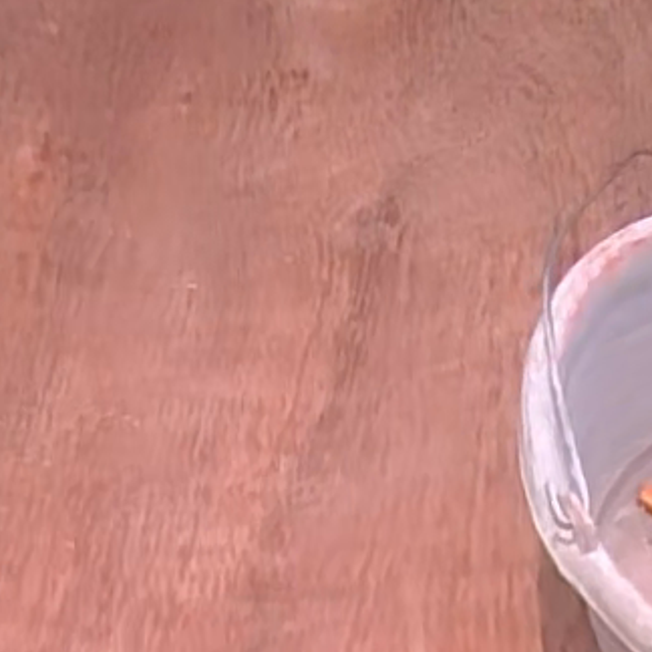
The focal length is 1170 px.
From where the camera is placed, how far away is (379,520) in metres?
0.610

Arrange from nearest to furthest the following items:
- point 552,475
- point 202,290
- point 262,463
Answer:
point 552,475
point 262,463
point 202,290

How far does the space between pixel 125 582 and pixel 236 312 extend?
0.181 metres

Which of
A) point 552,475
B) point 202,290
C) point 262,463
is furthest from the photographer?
point 202,290

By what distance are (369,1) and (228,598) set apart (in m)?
0.508

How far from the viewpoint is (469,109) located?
81.6 cm

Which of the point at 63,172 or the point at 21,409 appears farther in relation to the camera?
the point at 63,172

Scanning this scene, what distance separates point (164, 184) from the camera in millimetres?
775

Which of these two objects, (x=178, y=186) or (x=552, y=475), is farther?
(x=178, y=186)

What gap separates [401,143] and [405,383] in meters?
0.203

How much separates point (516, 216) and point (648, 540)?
236mm

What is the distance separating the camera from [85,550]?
607 mm

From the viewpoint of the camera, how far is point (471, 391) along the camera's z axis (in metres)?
0.656

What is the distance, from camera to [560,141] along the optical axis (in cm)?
79.4

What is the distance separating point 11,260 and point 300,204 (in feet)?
0.607

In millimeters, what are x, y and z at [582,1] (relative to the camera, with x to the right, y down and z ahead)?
(201, -255, 899)

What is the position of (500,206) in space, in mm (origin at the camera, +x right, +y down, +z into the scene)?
(113, -78, 749)

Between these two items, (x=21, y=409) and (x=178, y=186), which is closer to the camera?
(x=21, y=409)

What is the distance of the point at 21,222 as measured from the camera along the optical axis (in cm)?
76.7

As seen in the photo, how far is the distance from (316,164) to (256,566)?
0.297m

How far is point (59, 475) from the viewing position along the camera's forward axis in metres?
0.635

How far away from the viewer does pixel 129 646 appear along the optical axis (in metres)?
0.575

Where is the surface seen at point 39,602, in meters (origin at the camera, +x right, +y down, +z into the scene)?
(-0.141, 0.135, 0.589)
